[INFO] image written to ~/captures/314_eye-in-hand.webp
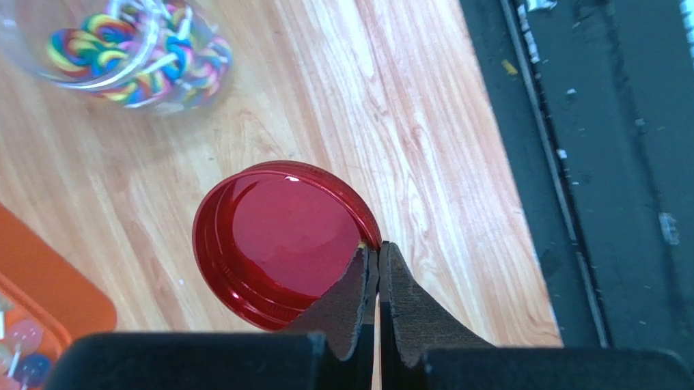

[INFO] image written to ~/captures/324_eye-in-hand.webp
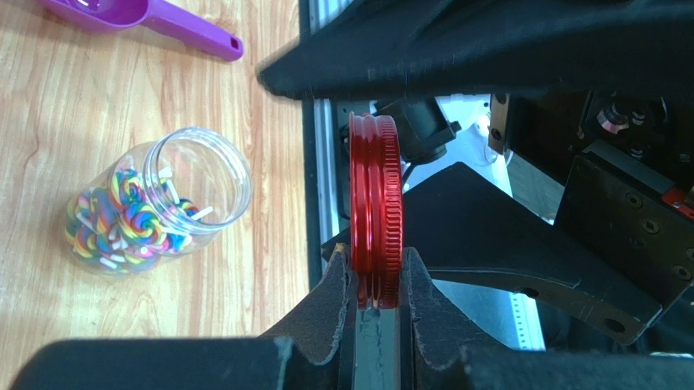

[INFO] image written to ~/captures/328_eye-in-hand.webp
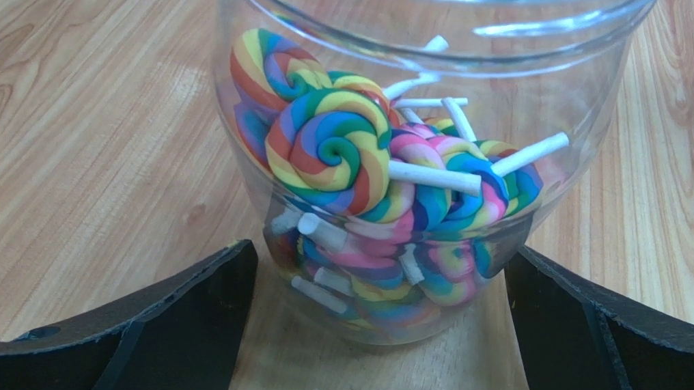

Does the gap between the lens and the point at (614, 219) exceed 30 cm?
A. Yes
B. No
B
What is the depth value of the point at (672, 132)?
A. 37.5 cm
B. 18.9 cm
B
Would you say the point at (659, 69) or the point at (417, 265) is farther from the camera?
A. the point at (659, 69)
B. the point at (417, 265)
A
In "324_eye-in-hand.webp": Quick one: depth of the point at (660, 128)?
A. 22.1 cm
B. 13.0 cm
B
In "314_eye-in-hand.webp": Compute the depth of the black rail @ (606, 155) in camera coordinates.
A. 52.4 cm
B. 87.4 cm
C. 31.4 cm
C
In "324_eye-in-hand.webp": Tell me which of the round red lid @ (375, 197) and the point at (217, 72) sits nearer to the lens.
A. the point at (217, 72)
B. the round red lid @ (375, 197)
B
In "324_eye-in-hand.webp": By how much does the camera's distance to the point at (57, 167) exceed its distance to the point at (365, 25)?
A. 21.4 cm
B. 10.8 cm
A
